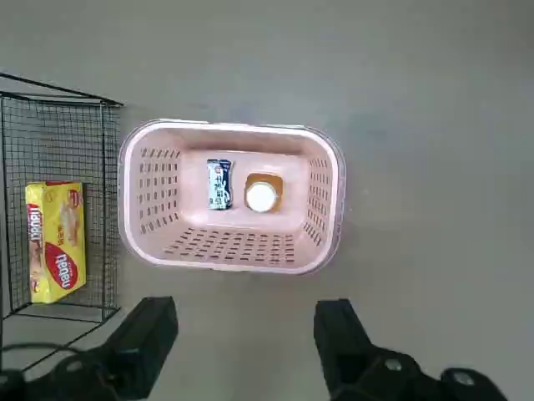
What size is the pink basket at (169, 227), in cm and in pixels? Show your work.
Actual span ≈ 29.5 cm
Opposite edges: (119, 191), (342, 202)
Apparent span = √((342 - 119)² + (202 - 191)²) = 223 px
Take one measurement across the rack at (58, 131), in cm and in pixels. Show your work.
Actual span ≈ 44.8 cm
Opposite edges: (61, 87), (61, 319)
Apparent span = 319 - 87 = 232 px
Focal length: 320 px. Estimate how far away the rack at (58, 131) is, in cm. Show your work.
Distance = focal length × actual span / apparent span = 320 × 44.8 / 232 = 61.8 cm
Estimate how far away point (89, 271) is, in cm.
62.8
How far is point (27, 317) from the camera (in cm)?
64.4
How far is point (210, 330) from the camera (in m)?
0.63
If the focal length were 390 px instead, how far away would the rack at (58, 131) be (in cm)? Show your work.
Distance = focal length × actual span / apparent span = 390 × 44.8 / 232 = 75.3 cm
